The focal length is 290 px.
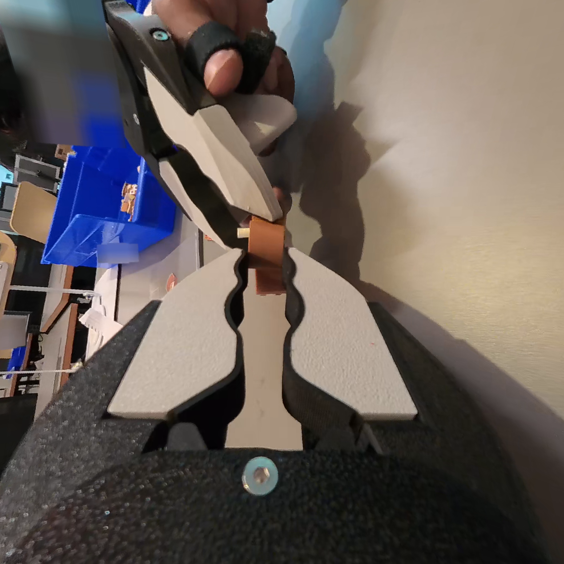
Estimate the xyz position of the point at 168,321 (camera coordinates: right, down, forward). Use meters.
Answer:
(-0.033, 0.012, 0.084)

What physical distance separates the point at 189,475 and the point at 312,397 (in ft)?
0.099

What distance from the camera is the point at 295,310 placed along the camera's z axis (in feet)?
0.316

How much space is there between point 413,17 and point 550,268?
153 mm

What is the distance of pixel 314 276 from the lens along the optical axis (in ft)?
0.349

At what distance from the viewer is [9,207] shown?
6.719ft

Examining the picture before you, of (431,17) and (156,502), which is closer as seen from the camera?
(156,502)

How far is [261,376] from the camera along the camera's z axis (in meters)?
0.202

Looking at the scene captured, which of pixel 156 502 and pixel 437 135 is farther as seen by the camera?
pixel 437 135

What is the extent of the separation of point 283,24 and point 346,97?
0.132m

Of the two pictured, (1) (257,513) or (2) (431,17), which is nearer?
(1) (257,513)

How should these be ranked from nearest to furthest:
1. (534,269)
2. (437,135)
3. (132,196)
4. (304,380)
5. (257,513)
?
(257,513), (304,380), (534,269), (437,135), (132,196)

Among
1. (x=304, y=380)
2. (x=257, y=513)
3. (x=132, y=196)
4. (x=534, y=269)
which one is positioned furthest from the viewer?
(x=132, y=196)

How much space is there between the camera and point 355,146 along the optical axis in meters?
0.178

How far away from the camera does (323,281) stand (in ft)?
0.344

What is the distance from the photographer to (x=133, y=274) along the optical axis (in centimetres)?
44.4

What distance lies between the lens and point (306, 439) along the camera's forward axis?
167 mm

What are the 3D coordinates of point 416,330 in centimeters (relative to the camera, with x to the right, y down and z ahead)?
(6.0, 2.2, 13.7)

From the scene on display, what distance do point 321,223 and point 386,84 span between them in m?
0.085

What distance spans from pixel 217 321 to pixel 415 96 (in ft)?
0.513

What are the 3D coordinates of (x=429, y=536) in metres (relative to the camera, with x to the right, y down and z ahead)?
(0.021, 0.037, 0.045)

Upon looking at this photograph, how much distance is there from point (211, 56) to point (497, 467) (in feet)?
0.542

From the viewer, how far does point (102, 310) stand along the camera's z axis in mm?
513
